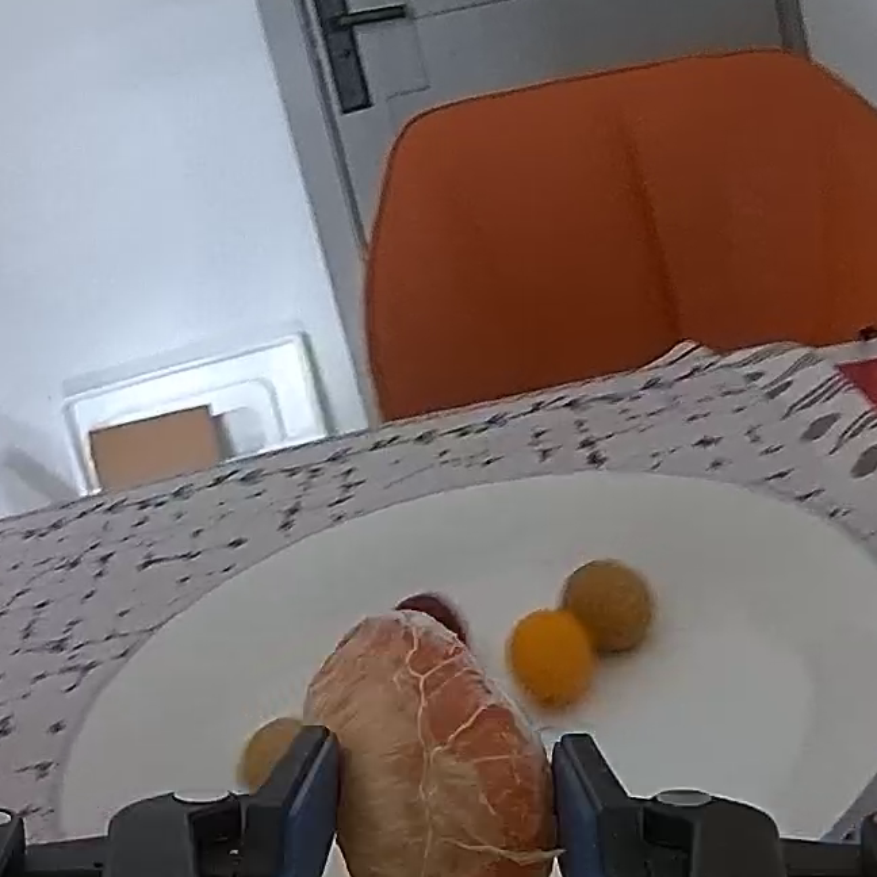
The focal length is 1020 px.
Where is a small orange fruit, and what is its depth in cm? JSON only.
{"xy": [554, 657], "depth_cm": 25.9}
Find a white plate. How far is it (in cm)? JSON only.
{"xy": [772, 681], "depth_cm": 23.8}
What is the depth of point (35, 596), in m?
0.422
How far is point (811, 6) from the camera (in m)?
1.444
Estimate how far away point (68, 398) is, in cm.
173.7
